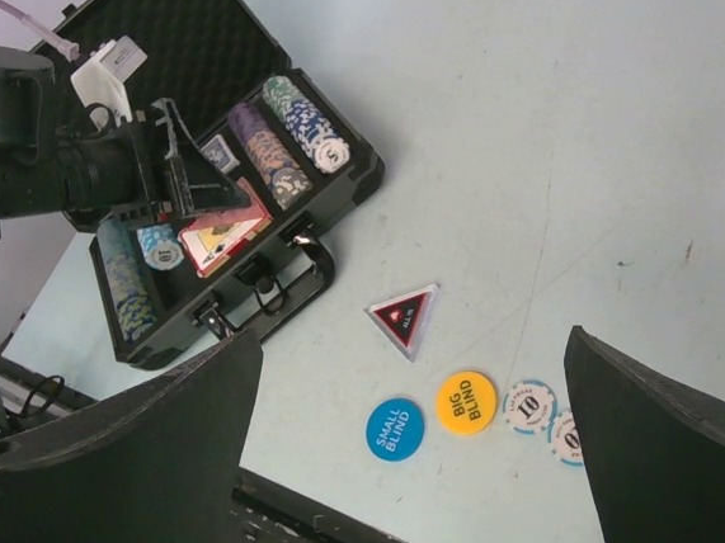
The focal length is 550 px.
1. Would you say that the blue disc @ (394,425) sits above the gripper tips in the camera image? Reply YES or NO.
NO.
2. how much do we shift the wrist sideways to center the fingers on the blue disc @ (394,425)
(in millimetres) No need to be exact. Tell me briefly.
Roughly 16 mm to the left for the blue disc @ (394,425).
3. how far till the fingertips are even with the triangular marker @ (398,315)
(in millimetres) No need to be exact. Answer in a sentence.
The triangular marker @ (398,315) is 206 mm ahead.
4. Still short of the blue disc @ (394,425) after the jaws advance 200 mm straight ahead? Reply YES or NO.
NO
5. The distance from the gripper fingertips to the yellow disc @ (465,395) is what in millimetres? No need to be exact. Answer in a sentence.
It's 296 mm.
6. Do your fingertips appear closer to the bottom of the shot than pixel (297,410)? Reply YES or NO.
NO.
